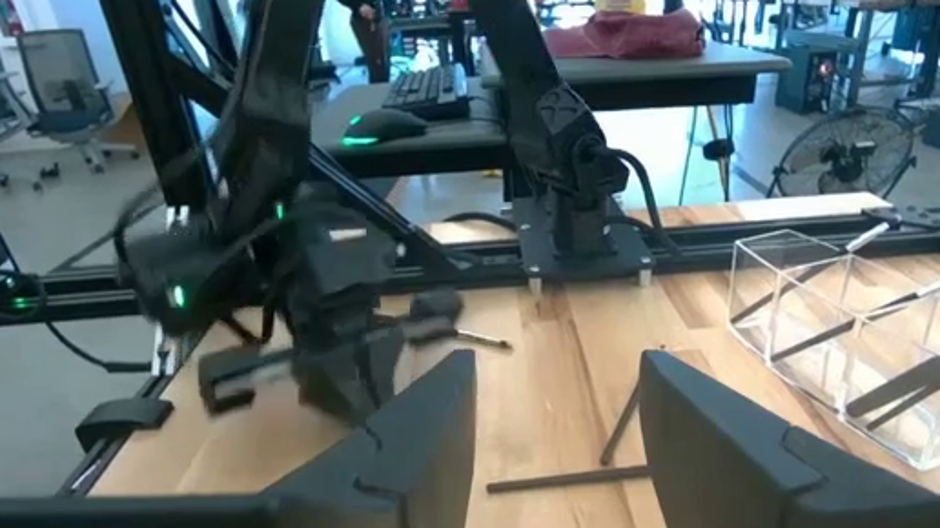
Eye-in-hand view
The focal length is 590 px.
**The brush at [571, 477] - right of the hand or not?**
Yes

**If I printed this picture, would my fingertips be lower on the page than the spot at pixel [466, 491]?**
No

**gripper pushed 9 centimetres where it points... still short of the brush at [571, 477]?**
Yes

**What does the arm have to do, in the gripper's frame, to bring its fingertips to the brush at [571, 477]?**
Right: 2.8 centimetres, then down: 18.6 centimetres, then forward: 19.6 centimetres

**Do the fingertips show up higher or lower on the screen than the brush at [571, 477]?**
Higher

